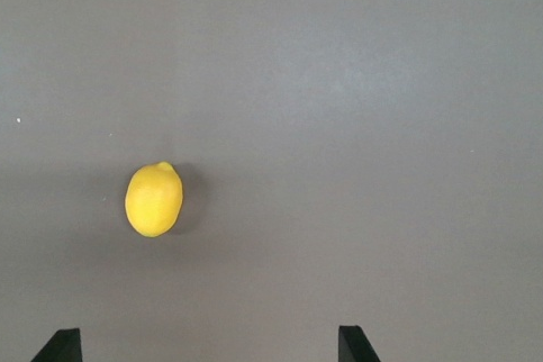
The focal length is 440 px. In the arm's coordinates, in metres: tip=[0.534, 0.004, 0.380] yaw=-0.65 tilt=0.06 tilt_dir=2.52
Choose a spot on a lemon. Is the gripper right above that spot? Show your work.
Lemon: pixel (154, 193)
Going straight down, the gripper lands at: (244, 187)
Offset right in the picture ≈ -0.100 m
Offset up in the picture ≈ 0.001 m
Picture right, in the arm's axes = (cos(yaw), sin(yaw)) = (cos(-0.65), sin(-0.65)) = (0.796, -0.605)
Picture up, in the arm's axes = (-sin(yaw), cos(yaw)) = (0.605, 0.796)
Move = offset right * picture right + offset up * picture up = -0.100 * (0.796, -0.605) + 0.001 * (0.605, 0.796) = (-0.079, 0.061) m
Target = tip + move = (0.534, 0.004) + (-0.079, 0.061) = (0.455, 0.065) m
Distance to move = sqrt((-0.079)^2 + 0.061^2) = 0.100 m
Lined up (within 0.02 m)? 0.100 >= 0.02, so no
